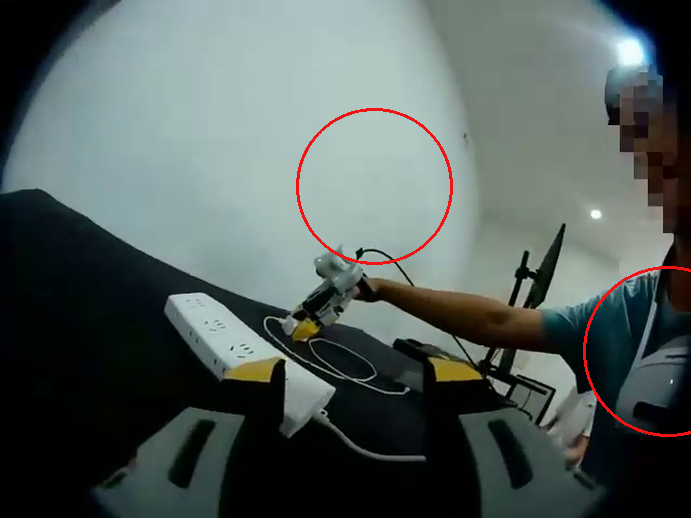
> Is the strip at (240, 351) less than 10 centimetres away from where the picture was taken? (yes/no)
no
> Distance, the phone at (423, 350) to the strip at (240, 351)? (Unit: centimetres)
about 141 centimetres
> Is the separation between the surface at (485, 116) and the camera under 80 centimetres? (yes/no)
no
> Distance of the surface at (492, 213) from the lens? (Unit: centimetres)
about 199 centimetres
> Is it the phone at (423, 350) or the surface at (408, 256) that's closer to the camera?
the surface at (408, 256)
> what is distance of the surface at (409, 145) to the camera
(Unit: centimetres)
about 86 centimetres
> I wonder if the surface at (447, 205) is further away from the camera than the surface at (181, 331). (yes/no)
yes
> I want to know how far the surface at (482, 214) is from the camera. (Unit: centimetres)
about 210 centimetres
